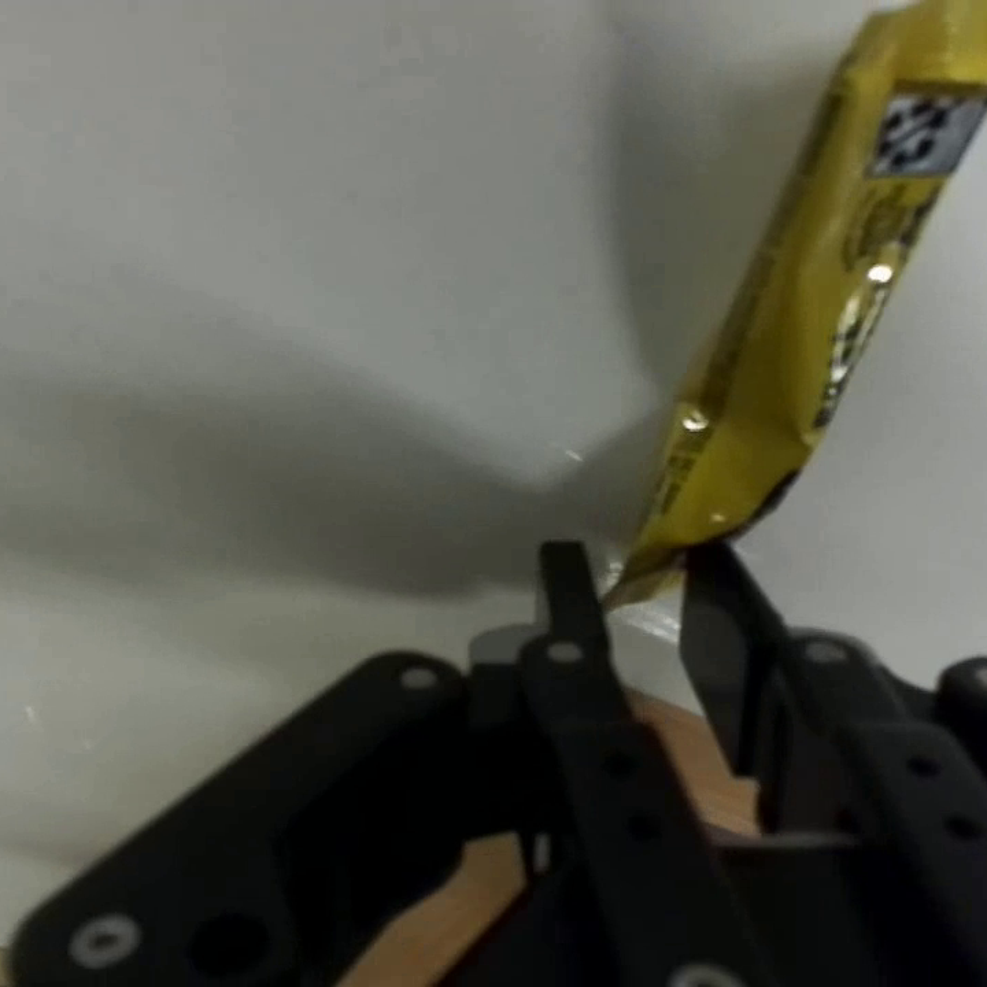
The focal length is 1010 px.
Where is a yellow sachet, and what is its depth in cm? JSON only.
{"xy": [802, 317], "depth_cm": 13.6}
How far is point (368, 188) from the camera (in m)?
0.13
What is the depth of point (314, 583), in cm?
17.9
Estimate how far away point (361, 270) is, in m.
0.14
